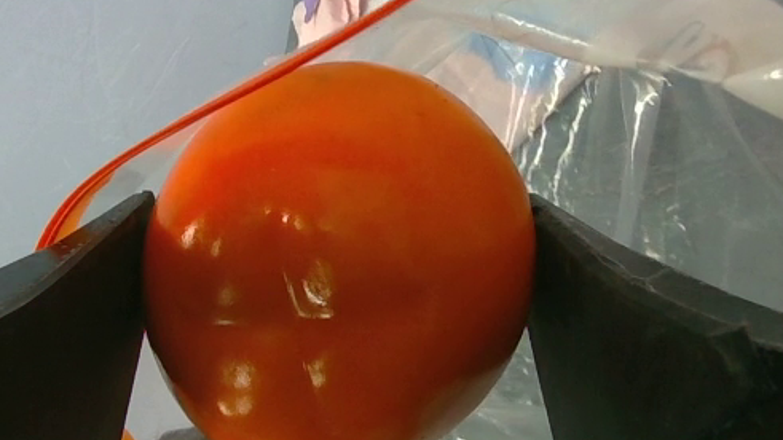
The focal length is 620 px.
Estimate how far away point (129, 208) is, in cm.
13.1
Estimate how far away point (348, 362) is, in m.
0.102
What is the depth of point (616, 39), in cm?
24.7
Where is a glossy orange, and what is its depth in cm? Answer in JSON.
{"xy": [342, 239], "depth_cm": 10.1}
